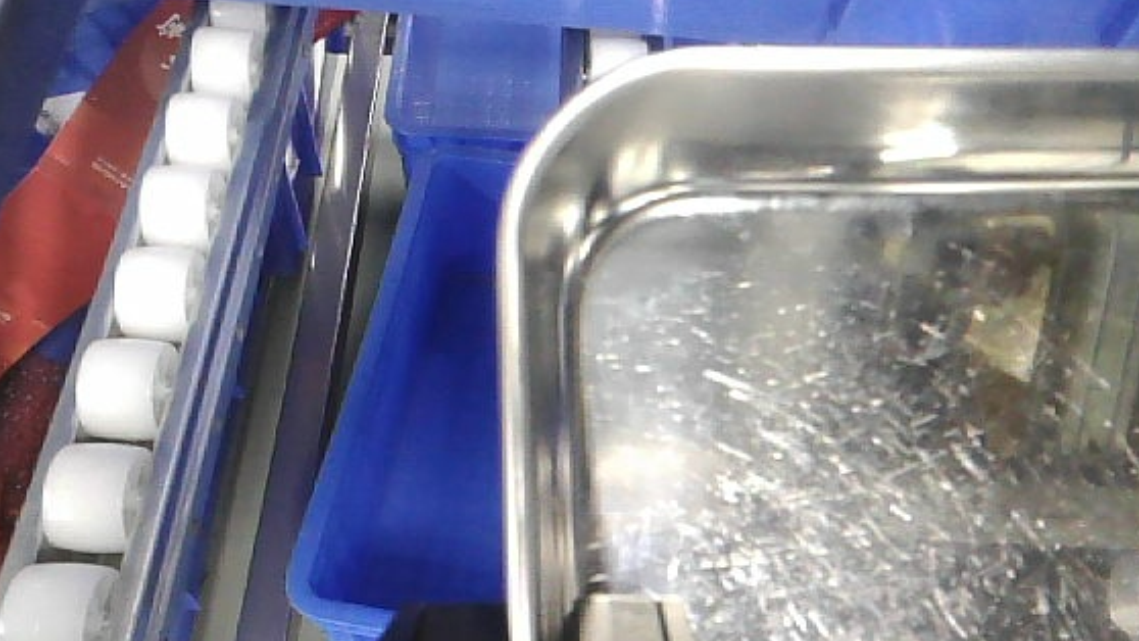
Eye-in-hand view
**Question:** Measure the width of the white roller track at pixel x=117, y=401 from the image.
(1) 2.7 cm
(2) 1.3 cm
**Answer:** (1)

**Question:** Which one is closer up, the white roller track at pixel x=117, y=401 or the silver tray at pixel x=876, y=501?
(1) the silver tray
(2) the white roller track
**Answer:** (1)

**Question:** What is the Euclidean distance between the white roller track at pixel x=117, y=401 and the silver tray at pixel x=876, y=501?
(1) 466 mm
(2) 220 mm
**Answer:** (2)

